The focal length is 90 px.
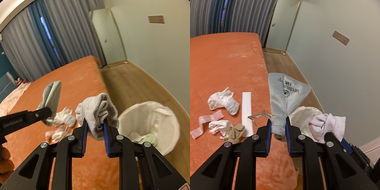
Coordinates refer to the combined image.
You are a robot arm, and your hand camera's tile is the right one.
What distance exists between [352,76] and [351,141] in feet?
2.309

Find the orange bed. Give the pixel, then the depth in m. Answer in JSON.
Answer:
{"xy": [202, 65], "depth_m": 0.441}

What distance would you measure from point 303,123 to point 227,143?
0.522m

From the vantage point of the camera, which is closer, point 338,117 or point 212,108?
point 338,117

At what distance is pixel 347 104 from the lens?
33.40 inches

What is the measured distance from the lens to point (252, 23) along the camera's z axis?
4.428ft

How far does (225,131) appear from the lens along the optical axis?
0.884 ft

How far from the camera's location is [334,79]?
0.988 m

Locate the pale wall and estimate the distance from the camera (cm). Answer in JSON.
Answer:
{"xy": [345, 72], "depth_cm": 84.3}

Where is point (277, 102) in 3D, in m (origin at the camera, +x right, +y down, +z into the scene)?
(-0.009, 0.009, 0.117)

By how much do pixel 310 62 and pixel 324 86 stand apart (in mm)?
452

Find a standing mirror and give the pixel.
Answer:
[284, 24]

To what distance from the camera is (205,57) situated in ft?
1.630

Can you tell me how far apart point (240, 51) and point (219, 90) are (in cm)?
45.1

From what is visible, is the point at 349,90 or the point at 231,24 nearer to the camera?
the point at 349,90

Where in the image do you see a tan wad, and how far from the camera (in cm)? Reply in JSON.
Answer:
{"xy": [234, 131], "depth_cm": 26.5}

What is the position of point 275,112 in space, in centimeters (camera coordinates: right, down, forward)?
(-1.1, 2.1, 11.0)

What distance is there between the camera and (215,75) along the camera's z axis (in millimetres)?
432

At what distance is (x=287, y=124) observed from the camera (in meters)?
0.101

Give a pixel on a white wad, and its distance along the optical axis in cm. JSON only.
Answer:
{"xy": [223, 100], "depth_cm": 34.9}

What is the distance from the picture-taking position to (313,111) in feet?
1.564

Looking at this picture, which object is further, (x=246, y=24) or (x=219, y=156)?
(x=246, y=24)

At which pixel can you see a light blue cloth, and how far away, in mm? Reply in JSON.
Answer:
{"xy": [286, 91], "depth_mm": 124}
